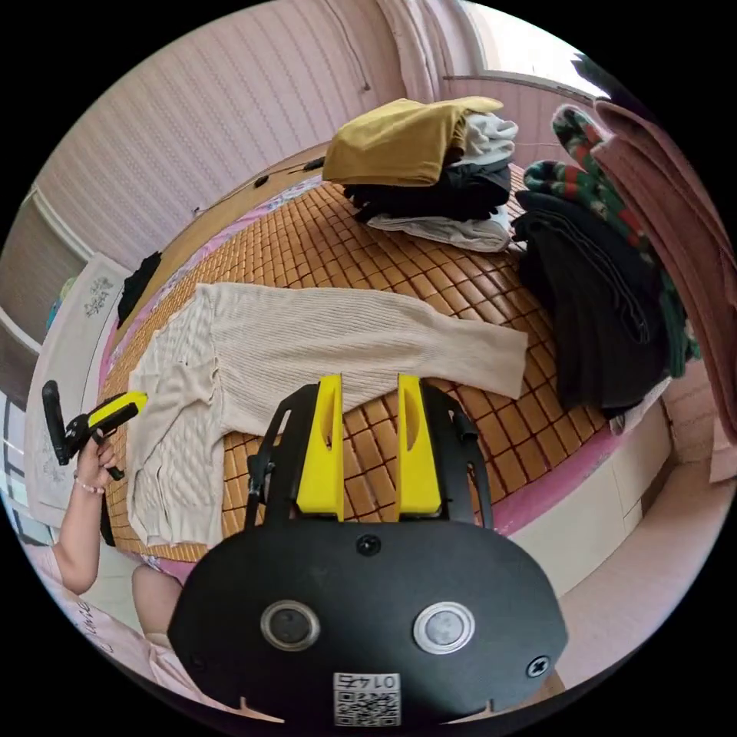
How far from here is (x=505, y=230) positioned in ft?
0.895

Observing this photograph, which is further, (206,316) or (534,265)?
(206,316)

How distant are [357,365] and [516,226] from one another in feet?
1.209

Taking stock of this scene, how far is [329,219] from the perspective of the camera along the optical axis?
0.472m

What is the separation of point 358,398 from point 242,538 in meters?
0.241

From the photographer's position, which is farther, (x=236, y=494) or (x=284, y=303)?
(x=284, y=303)

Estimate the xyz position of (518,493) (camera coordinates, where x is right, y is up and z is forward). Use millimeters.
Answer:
(175, -135, 191)

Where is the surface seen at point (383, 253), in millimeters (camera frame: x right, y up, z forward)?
(33, 231, 372)

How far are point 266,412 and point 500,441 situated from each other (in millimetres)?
321

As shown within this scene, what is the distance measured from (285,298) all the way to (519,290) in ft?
1.364

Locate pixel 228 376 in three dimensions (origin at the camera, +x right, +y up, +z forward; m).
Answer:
(-0.251, -0.001, 0.348)

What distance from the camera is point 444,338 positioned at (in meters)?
0.279

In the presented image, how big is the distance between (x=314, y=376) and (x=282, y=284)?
0.828ft

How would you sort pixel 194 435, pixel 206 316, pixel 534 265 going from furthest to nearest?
1. pixel 206 316
2. pixel 194 435
3. pixel 534 265

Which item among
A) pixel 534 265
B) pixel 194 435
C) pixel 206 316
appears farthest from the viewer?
pixel 206 316

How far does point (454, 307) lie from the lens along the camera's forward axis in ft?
0.965

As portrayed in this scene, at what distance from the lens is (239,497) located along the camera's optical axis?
28.0 cm

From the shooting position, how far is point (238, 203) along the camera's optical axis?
2.726 feet

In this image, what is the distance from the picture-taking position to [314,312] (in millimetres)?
350

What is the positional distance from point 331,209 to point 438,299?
1.470 feet

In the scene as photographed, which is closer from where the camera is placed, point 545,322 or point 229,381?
point 545,322

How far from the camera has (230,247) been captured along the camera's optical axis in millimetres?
603

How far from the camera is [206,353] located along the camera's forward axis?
0.408 m
